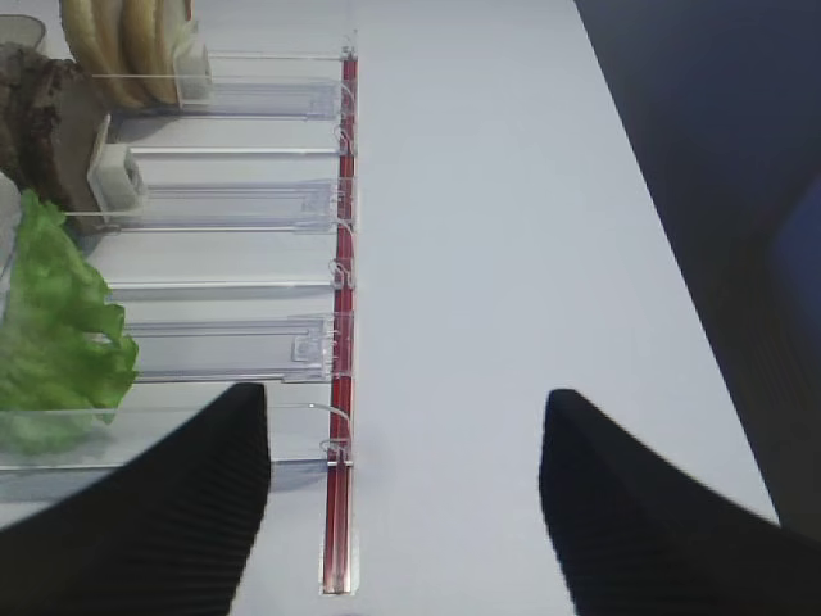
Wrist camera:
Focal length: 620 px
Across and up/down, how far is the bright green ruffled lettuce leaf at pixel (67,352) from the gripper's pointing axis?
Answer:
left: 14.5 cm and down: 5.5 cm
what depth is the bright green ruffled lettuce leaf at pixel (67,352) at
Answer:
26.8 cm
